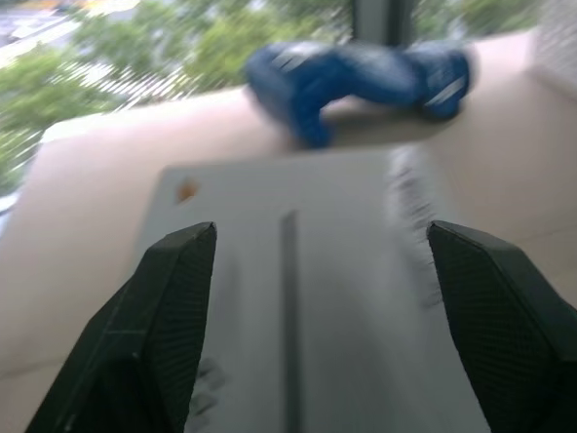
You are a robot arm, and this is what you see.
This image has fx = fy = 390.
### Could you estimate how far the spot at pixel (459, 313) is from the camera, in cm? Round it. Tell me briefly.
The spot at pixel (459, 313) appears at a camera distance of 8 centimeters.

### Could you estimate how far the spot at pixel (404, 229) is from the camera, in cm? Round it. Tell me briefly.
The spot at pixel (404, 229) appears at a camera distance of 13 centimeters.

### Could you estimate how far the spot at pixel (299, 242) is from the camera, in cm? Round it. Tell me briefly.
The spot at pixel (299, 242) appears at a camera distance of 13 centimeters.

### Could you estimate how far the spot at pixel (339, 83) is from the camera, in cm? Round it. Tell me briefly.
The spot at pixel (339, 83) appears at a camera distance of 37 centimeters.

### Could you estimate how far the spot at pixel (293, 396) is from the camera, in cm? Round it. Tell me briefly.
The spot at pixel (293, 396) appears at a camera distance of 10 centimeters.

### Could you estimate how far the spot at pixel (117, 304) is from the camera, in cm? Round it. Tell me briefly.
The spot at pixel (117, 304) appears at a camera distance of 6 centimeters.

